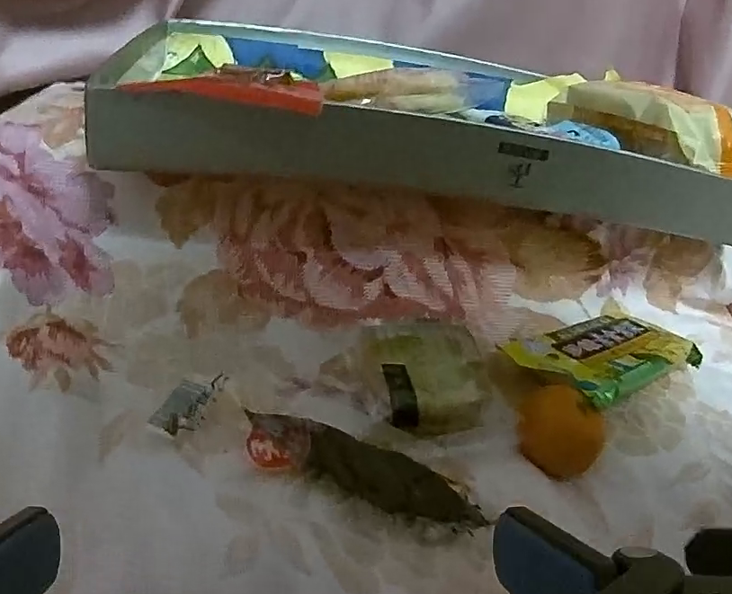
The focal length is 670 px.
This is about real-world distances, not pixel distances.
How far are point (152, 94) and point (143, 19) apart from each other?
27.4 centimetres

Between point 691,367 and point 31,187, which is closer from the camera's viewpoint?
point 31,187

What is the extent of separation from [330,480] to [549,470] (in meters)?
0.088

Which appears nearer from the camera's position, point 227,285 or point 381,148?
point 381,148

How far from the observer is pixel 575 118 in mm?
394

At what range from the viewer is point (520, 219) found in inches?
13.14

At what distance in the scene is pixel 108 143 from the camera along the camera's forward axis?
252 millimetres

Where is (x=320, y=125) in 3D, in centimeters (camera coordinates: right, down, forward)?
(-1.7, -6.8, 26.1)

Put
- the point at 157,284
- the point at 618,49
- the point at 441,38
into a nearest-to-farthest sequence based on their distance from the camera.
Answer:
the point at 157,284
the point at 441,38
the point at 618,49

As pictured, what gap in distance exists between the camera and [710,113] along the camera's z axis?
0.322 m

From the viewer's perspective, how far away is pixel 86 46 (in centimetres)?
42.8

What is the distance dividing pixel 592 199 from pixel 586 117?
0.110m

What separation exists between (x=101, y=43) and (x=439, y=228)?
294mm

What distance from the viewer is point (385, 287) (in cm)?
32.3

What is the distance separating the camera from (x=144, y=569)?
0.167 m

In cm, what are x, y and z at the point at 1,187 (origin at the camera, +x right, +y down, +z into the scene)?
(-16.8, -5.5, 27.9)

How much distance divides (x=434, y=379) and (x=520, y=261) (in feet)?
0.386

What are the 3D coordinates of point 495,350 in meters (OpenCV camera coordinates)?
(0.060, 0.024, 0.307)

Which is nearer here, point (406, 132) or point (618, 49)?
point (406, 132)

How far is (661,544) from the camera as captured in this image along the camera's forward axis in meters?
0.222

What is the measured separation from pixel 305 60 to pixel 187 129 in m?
0.252

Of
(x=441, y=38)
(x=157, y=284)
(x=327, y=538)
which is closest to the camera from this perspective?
(x=327, y=538)

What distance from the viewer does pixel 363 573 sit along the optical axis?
0.615ft
